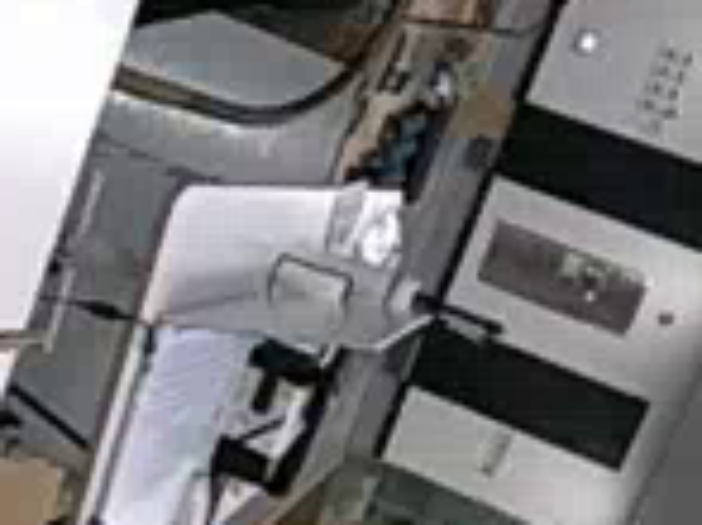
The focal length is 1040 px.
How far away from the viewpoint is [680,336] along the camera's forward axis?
31.804 ft

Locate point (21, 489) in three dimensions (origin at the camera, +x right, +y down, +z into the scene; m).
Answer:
(-0.093, 0.064, 0.279)

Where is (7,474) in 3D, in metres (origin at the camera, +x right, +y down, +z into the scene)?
(-0.094, 0.058, 0.272)

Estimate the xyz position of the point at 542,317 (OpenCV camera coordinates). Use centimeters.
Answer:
(176.5, 53.6, 986.7)

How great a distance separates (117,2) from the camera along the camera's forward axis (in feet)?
1.720

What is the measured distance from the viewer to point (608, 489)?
9.812 meters

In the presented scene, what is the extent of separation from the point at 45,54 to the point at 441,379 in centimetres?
964.3

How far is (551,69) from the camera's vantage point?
9813 millimetres

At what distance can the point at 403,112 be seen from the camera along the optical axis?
5.154m

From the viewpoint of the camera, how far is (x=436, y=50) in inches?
202.64

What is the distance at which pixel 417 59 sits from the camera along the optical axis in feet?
16.183

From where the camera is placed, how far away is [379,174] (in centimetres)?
511.9

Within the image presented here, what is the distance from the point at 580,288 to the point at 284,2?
8946 mm

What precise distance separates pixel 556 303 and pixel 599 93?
1.942 m

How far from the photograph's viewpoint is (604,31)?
975.1 cm

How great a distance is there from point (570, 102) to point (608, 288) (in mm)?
1740
